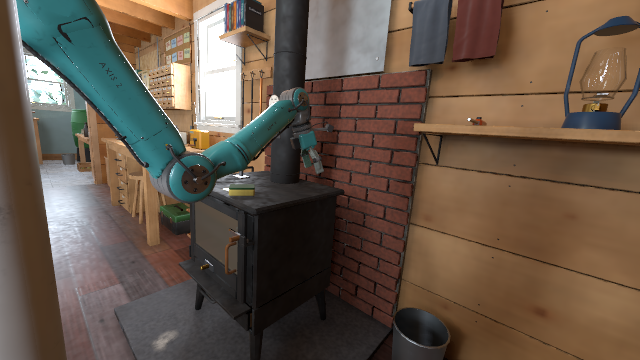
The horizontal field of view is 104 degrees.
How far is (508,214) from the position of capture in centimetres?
95.5

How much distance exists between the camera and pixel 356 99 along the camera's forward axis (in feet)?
4.205

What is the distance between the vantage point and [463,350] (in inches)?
43.68

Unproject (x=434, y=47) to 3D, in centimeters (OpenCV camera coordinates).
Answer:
(44.2, -51.1, 96.4)

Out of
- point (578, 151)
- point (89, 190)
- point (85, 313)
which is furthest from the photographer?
point (89, 190)

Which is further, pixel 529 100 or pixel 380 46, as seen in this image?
pixel 380 46

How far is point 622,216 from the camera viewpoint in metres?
0.768

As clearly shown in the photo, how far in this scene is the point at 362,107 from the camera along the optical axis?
4.146 feet

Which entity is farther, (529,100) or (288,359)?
(288,359)

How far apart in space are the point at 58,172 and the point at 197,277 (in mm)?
5041

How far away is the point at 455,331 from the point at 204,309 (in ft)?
4.064

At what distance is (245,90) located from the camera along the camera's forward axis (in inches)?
78.42

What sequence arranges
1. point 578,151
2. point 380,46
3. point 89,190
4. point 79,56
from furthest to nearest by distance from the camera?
point 89,190
point 380,46
point 578,151
point 79,56

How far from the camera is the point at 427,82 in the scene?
1069 mm

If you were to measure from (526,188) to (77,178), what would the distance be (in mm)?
5484

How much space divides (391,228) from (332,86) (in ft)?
2.678

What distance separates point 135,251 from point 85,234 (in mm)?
624

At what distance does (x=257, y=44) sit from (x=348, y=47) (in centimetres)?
86.4

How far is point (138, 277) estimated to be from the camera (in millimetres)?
1597

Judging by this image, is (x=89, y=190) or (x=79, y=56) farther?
(x=89, y=190)

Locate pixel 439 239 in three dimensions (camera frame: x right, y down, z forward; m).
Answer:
(0.541, 0.269, 1.130)

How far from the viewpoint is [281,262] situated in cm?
98.5

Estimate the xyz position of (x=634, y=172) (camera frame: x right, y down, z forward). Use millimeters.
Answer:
(938, -22, 744)
